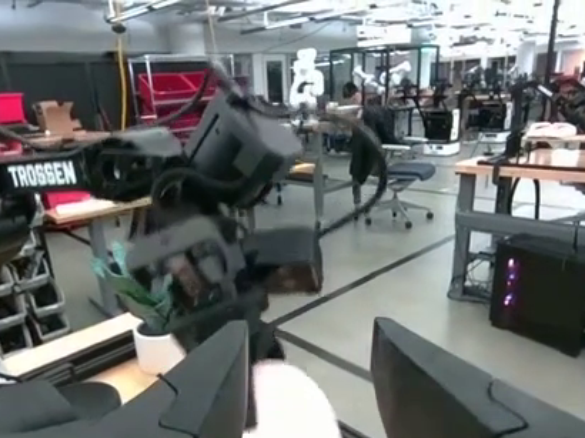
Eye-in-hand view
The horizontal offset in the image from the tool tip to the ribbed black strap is 23.4 cm left.
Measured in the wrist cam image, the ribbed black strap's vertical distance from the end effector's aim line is 21.7 cm down.
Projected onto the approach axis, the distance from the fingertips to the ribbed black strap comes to 24.7 cm.
